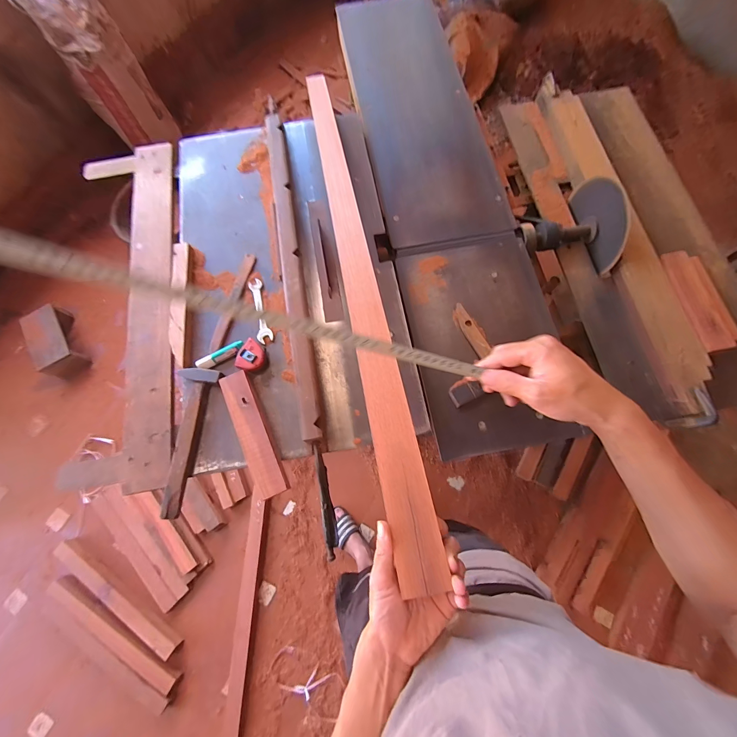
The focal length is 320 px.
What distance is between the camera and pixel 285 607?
121.7 cm

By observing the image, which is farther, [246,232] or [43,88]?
[43,88]

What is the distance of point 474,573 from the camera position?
1.499ft

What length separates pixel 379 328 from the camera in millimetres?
479

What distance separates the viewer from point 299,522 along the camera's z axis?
130.6 centimetres

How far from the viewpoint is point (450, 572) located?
326 millimetres

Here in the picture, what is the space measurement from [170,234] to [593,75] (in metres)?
2.29

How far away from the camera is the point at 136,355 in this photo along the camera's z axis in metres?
0.71

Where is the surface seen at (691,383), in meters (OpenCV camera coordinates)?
(0.699, 0.034, 0.704)

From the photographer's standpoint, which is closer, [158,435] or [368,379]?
[368,379]

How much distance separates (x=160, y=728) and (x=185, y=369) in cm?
135.0

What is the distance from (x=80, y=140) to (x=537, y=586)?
8.390ft

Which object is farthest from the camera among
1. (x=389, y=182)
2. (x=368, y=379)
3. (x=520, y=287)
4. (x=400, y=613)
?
(x=389, y=182)

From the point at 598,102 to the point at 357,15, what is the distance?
2.603 ft

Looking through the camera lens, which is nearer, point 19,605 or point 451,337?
point 451,337

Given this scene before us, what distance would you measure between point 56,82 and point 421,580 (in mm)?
2468

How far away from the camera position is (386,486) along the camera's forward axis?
1.218 ft

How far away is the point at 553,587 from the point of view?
4.011 ft

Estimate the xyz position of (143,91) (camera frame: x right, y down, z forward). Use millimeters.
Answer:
(-1095, -1346, 1579)

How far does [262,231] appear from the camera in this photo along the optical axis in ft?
2.63

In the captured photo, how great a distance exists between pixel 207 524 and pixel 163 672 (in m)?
0.48

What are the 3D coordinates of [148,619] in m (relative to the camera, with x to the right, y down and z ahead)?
(-0.798, 0.910, 1.176)

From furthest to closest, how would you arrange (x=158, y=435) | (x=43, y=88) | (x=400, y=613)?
(x=43, y=88), (x=158, y=435), (x=400, y=613)
